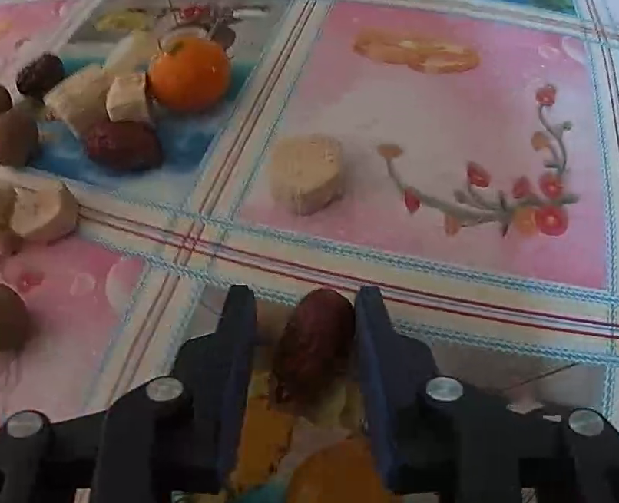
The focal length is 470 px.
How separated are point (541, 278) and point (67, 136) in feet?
0.621

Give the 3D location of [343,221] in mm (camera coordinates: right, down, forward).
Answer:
(11, -9, 147)

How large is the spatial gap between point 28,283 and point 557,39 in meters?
0.240

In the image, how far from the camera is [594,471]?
2.34 inches

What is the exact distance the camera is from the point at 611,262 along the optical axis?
0.419 feet

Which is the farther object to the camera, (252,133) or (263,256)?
(252,133)

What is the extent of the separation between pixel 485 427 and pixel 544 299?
2.69 inches

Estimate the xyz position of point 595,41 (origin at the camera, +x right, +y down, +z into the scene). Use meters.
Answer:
(0.135, -0.092, 0.176)

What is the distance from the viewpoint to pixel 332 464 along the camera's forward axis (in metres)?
0.112

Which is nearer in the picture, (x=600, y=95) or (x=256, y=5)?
(x=600, y=95)

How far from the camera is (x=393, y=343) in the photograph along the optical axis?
0.098m

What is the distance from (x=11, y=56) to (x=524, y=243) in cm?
28.1

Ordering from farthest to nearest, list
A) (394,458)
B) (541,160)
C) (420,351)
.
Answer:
(541,160) → (420,351) → (394,458)

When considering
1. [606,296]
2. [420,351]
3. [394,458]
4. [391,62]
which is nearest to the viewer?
[394,458]

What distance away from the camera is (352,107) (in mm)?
169

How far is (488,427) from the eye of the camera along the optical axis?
7.2 cm

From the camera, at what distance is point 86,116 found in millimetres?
164

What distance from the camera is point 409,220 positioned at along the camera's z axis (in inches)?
5.67

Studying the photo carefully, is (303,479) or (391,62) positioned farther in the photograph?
(391,62)

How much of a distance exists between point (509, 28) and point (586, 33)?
4.1cm

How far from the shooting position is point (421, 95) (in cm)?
16.9

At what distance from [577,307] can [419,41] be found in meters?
0.127

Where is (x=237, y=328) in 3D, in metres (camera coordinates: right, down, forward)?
(-0.015, 0.017, 0.101)
